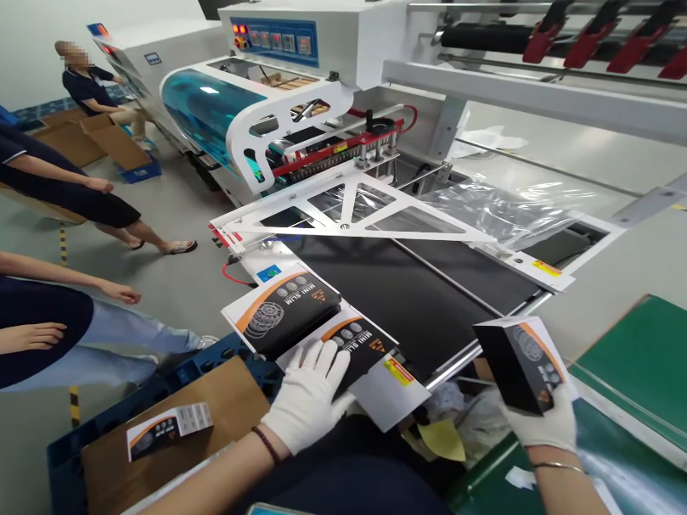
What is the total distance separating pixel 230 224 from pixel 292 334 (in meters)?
0.56

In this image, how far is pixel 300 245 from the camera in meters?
0.87

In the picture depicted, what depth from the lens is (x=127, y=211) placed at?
57.19 inches

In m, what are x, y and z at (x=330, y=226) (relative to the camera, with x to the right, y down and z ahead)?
(-0.043, -0.126, 0.800)

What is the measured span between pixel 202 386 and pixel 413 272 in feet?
3.94

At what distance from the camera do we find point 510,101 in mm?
611

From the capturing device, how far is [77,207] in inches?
53.19

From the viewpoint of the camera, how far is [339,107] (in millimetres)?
798

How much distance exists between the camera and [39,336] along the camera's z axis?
1.959 feet

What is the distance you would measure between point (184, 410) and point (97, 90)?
11.494ft

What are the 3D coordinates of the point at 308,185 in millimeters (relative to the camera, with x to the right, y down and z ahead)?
(-125, -342, 904)

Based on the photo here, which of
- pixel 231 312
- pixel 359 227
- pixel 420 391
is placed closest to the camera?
pixel 231 312

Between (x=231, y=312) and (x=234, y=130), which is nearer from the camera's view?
(x=231, y=312)

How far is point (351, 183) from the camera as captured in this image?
89.5 centimetres

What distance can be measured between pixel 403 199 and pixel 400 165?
0.73 m

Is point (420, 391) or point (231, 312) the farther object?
point (420, 391)

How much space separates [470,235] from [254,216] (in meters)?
0.66

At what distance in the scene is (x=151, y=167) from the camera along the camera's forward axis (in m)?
2.45

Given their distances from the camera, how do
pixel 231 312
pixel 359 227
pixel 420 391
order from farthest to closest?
pixel 359 227, pixel 420 391, pixel 231 312

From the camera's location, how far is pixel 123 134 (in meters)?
2.11

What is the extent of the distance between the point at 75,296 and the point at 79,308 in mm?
60

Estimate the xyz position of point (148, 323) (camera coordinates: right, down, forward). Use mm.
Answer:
(-849, 382, 1113)
